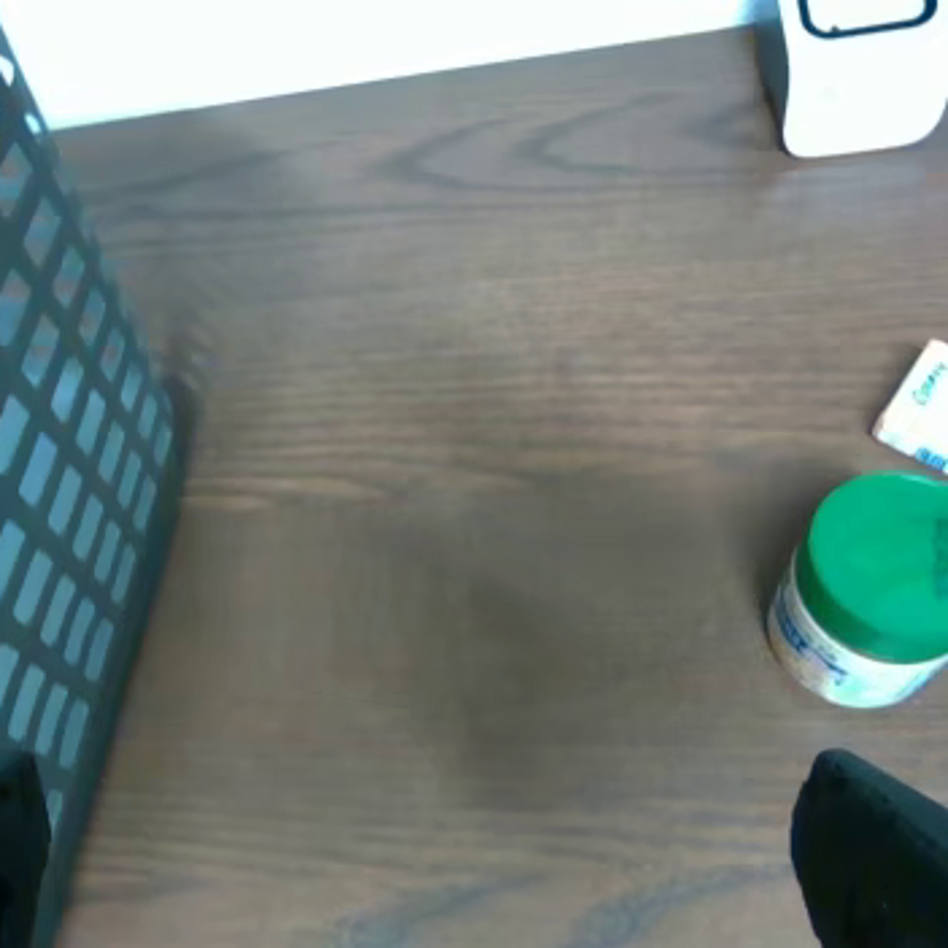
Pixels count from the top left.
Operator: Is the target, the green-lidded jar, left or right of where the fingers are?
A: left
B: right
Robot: B: right
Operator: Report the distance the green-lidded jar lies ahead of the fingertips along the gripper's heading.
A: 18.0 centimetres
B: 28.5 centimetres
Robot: A: 18.0 centimetres
